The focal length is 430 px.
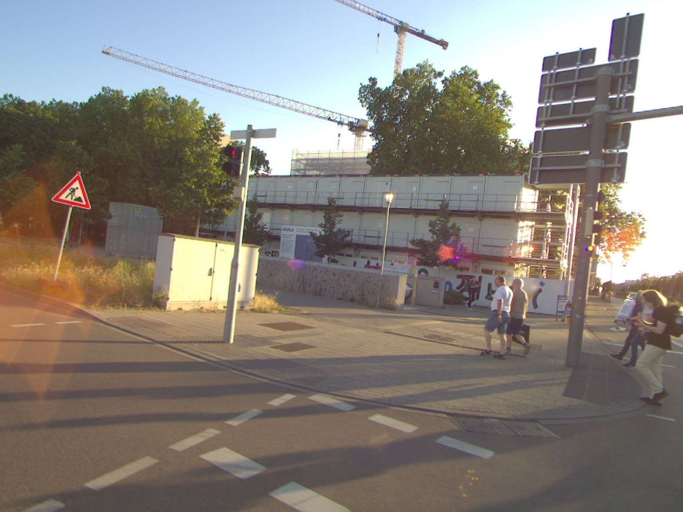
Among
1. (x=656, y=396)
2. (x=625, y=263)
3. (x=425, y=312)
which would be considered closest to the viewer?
(x=656, y=396)

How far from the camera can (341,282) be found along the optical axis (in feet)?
63.6

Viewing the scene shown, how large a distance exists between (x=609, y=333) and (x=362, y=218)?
66.3 feet

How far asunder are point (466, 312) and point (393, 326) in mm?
9842

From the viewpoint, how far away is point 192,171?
1453cm

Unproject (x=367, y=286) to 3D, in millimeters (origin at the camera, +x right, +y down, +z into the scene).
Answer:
(1139, 1274, 18561)

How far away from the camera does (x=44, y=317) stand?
26.4 feet

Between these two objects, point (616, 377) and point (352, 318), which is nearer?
point (616, 377)

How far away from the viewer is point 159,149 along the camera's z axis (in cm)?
8006

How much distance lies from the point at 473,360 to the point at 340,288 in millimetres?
11152

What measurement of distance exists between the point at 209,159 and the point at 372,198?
2107 centimetres

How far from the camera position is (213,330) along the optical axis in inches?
341

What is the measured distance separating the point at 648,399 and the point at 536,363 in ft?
8.71

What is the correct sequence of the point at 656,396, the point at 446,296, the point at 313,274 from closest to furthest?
1. the point at 656,396
2. the point at 313,274
3. the point at 446,296

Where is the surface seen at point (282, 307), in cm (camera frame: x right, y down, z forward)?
(-209, 175, 1507)

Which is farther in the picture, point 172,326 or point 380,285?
point 380,285

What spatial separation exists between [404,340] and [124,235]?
102 ft

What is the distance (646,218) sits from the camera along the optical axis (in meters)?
47.7

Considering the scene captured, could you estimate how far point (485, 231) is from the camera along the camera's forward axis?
2906 centimetres

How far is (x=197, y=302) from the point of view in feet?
34.5

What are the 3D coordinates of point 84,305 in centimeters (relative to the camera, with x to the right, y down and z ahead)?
(-561, 104, 949)

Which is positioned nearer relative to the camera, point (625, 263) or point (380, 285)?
point (380, 285)

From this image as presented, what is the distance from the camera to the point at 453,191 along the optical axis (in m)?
30.5
